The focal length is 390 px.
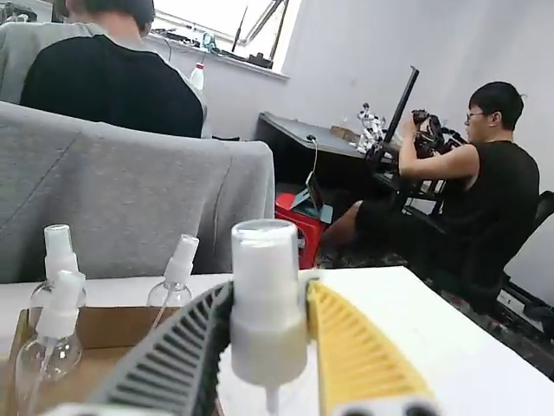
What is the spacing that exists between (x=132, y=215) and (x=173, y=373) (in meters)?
0.529

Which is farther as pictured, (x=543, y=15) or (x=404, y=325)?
(x=543, y=15)

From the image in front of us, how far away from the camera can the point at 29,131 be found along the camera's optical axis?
48.0cm

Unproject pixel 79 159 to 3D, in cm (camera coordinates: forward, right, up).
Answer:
(51.2, -26.1, 6.5)

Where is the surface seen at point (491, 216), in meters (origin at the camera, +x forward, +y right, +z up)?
(1.425, 0.772, -0.026)

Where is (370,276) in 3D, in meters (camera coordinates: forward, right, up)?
(0.828, 0.193, -0.142)

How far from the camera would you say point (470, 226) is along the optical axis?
4.798 feet

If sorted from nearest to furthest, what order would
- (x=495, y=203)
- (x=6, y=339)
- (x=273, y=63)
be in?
1. (x=6, y=339)
2. (x=495, y=203)
3. (x=273, y=63)

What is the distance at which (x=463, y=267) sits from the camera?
149.9 centimetres

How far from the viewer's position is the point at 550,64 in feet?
8.349

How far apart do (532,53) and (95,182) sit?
3058mm

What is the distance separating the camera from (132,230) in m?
0.587

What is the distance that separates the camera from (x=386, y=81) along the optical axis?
2.943 metres

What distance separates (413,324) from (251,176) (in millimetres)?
393

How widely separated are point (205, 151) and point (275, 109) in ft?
6.989

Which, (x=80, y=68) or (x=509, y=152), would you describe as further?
(x=509, y=152)

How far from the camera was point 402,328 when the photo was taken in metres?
0.684

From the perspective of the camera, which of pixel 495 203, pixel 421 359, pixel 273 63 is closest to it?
pixel 421 359

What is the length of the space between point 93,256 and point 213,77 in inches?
78.96

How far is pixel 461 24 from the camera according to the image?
3021 millimetres

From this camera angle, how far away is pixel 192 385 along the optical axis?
0.271ft

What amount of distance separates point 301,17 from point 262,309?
8.738 feet
